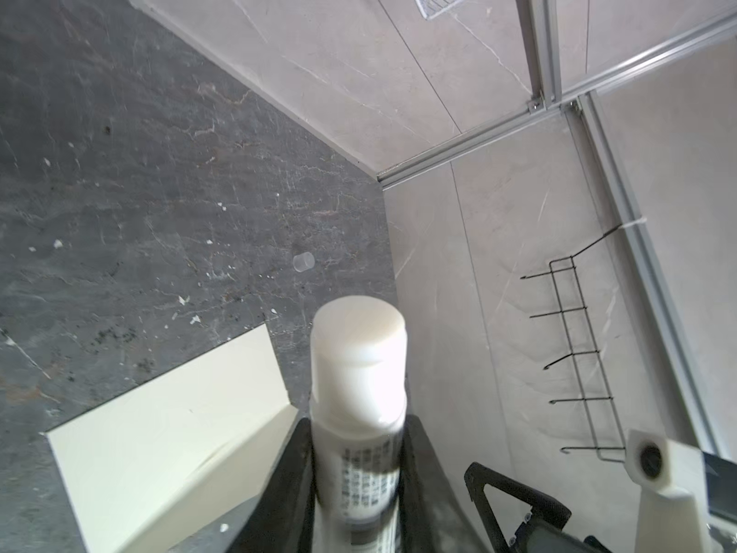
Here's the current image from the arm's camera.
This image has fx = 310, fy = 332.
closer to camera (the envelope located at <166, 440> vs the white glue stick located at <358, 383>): the white glue stick
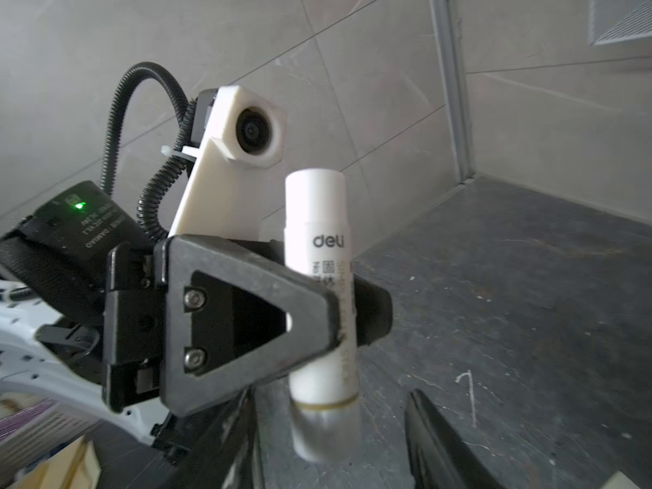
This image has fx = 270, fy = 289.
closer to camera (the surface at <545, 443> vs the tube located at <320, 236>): the tube located at <320, 236>
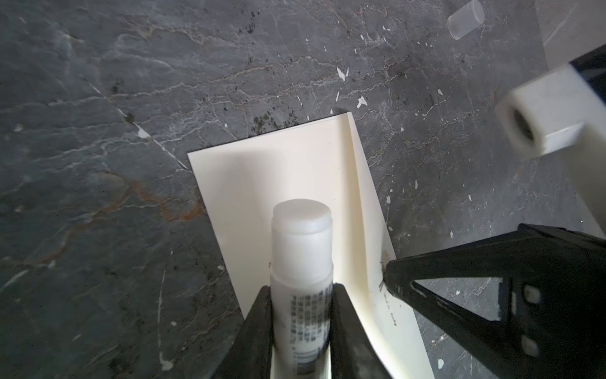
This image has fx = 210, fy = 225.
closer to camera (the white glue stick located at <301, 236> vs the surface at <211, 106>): the white glue stick located at <301, 236>
